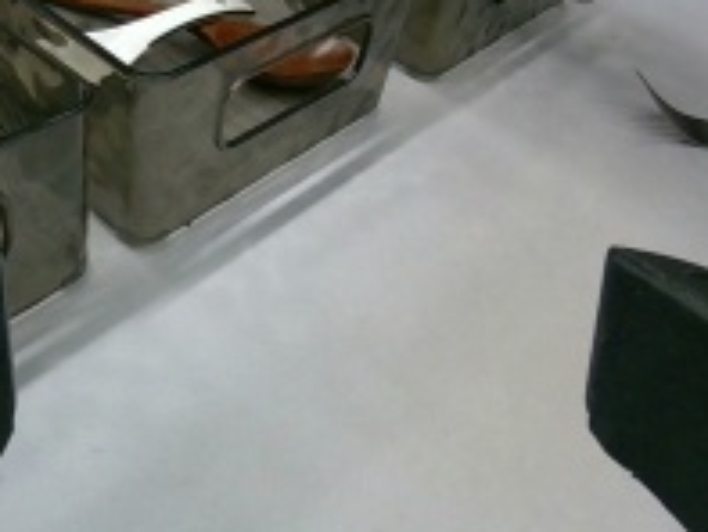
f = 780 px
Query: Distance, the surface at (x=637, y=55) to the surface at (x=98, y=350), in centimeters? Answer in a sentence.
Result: The distance separating the surface at (x=637, y=55) and the surface at (x=98, y=350) is roughly 34.9 cm.
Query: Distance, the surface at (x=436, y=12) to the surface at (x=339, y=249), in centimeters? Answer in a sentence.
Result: The distance separating the surface at (x=436, y=12) and the surface at (x=339, y=249) is roughly 13.7 cm.
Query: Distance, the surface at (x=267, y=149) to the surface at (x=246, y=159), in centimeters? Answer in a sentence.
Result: The distance separating the surface at (x=267, y=149) and the surface at (x=246, y=159) is roughly 1.1 cm.
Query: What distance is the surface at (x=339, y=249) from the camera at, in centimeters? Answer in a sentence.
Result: The distance from the camera to the surface at (x=339, y=249) is 30.2 cm.
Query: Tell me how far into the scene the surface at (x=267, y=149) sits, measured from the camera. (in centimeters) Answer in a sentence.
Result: The depth of the surface at (x=267, y=149) is 30.3 cm.
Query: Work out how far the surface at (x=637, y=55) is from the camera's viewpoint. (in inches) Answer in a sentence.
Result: The camera is separated from the surface at (x=637, y=55) by 17.9 in.
